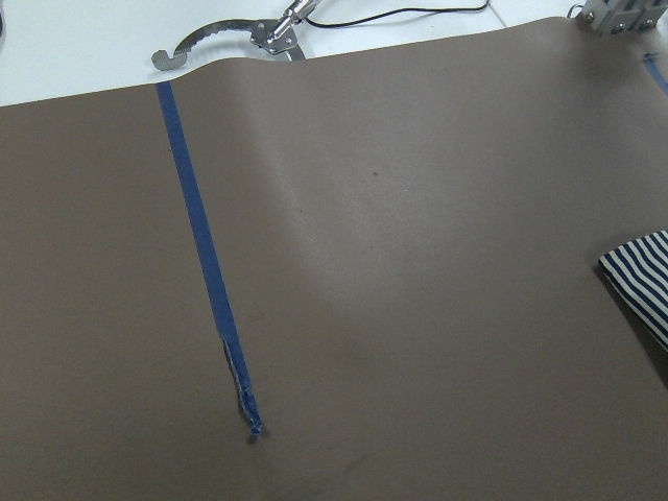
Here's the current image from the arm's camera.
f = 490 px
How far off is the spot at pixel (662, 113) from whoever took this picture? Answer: 390 millimeters.
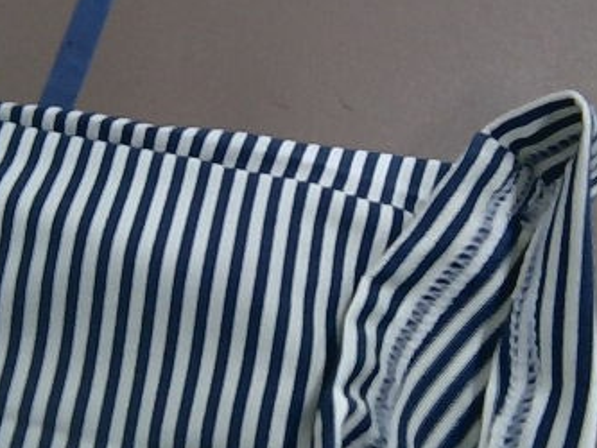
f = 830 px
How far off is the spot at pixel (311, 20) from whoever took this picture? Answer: 243 millimeters.
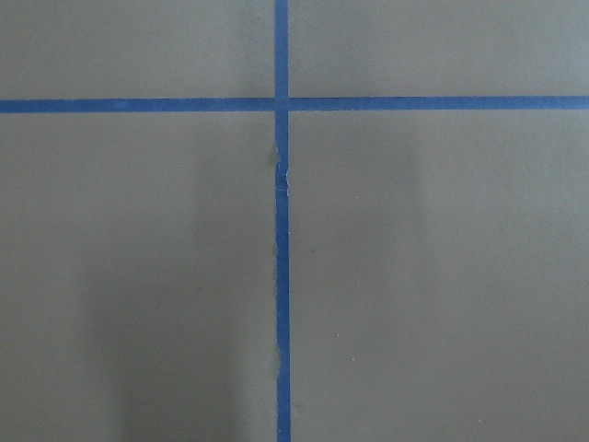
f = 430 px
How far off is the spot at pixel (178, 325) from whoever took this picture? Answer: 319 millimeters.
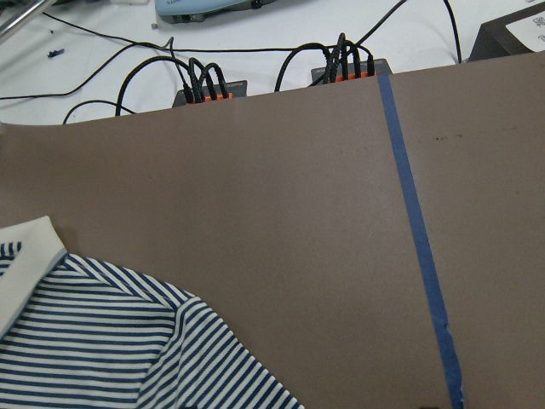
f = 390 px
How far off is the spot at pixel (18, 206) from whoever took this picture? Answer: 352 millimeters.
